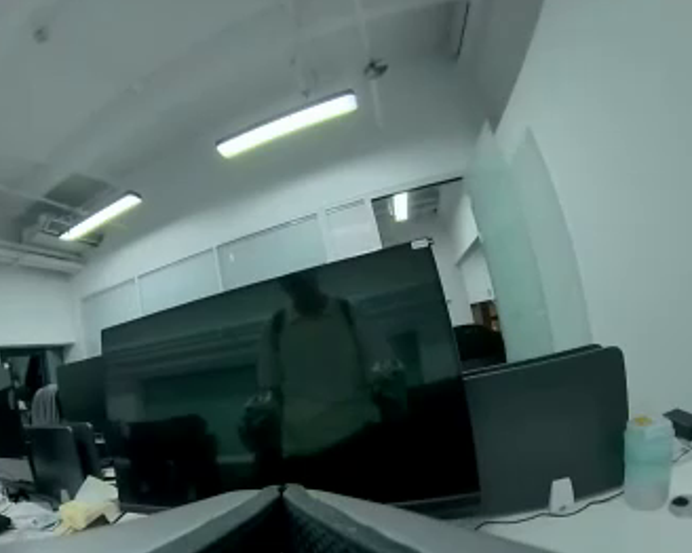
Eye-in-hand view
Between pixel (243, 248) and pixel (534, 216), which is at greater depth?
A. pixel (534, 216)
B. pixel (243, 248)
B.
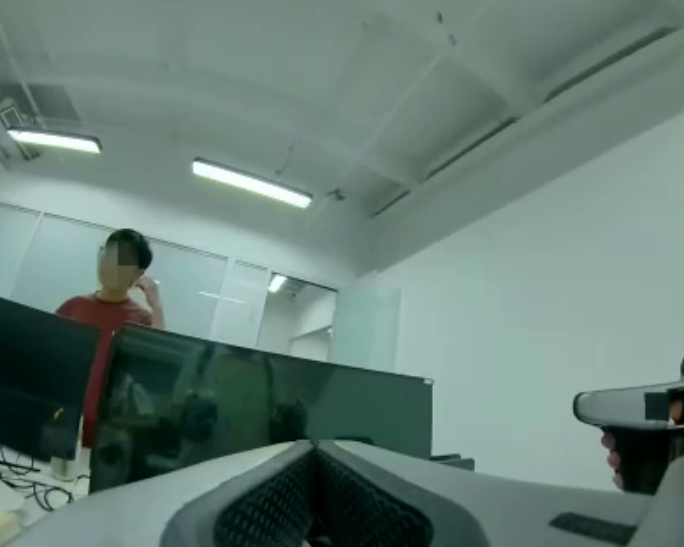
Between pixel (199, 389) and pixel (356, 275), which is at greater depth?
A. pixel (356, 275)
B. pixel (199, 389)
A.
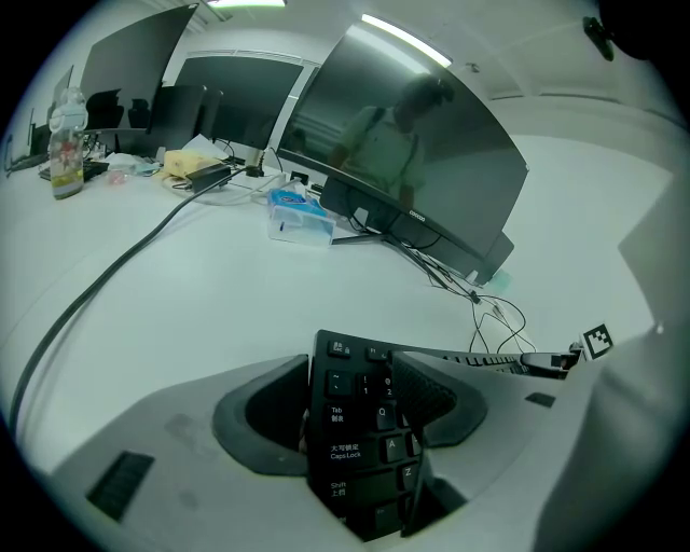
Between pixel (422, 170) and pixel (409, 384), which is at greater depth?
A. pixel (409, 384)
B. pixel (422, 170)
B.
